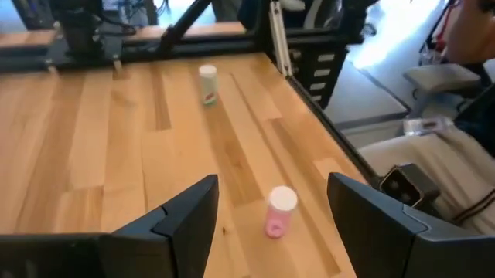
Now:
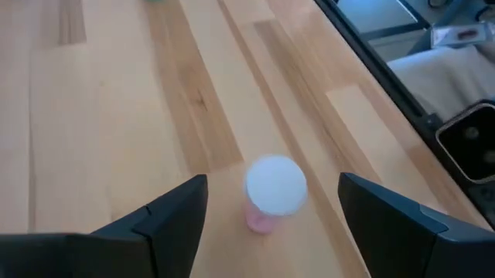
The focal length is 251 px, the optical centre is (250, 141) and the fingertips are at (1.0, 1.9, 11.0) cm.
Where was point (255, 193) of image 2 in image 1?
[270, 203]
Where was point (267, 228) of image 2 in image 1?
[279, 233]
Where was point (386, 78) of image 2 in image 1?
[352, 154]
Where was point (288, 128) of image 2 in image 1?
[290, 181]
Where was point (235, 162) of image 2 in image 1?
[259, 199]
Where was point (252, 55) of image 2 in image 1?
[268, 139]
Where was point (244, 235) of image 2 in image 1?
[265, 240]
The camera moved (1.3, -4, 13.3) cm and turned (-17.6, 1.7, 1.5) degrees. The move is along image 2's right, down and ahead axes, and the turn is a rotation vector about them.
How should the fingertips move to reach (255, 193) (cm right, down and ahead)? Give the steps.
Match in image 1: (270, 203)
Lens distortion: small
Without the rotation = (270, 203) rotated by (17.6, -1.7, -1.5) degrees = (263, 124)
Parallax in y = 124 - 193 = -69 px
Pixels from centre = 124 - 141 = -17 px
Depth = (focal length × move down - pixels from centre × move ahead) / parallax = (251 × (-4) - (-17) × 13.3) / (-69) = (-1004 - (-226.1)) / (-69) = -777.9 / (-69) = 11.3 cm
Right of the camera = (x - centre x) × depth / focal length = (255 - 250) × 11.3 / 251 = 0.2 cm
Down from the camera = (y - centre y) × depth / focal length = (193 - 141) × 11.3 / 251 = 2.3 cm
Offset = (right, down, depth) - fingertips = (0.2, 2.3, 11.3) - (1.0, 1.9, 11.0) = (-0.8, 0.4, 0.3) cm
If I closed now, would that point be between the fingertips? yes
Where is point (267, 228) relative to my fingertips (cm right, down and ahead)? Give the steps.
Match in image 1: (279, 233)
Lens distortion: small
Without the rotation = (279, 233) rotated by (17.6, -1.7, -1.5) degrees = (271, 151)
Parallax in y = 151 - 228 = -77 px
Pixels from centre = 151 - 141 = 10 px
Depth = (focal length × move down - pixels from centre × move ahead) / parallax = (251 × (-4) - 10 × 13.3) / (-77) = (-1004 - 133) / (-77) = -1137 / (-77) = 14.8 cm
Right of the camera = (x - centre x) × depth / focal length = (267 - 250) × 14.8 / 251 = 1.0 cm
Down from the camera = (y - centre y) × depth / focal length = (228 - 141) × 14.8 / 251 = 5.1 cm
Offset = (right, down, depth) - fingertips = (1.0, 5.1, 14.8) - (1.0, 1.9, 11.0) = (0.0, 3.2, 3.8) cm
If I closed now, would that point be between the fingertips? no
